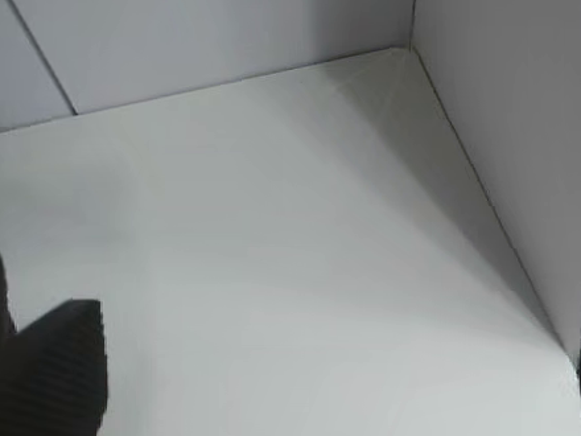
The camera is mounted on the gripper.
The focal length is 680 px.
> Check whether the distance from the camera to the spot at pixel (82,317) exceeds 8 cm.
yes
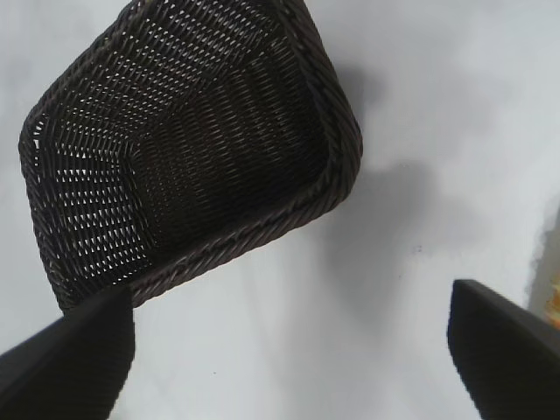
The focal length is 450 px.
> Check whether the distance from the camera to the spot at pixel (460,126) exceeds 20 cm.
yes
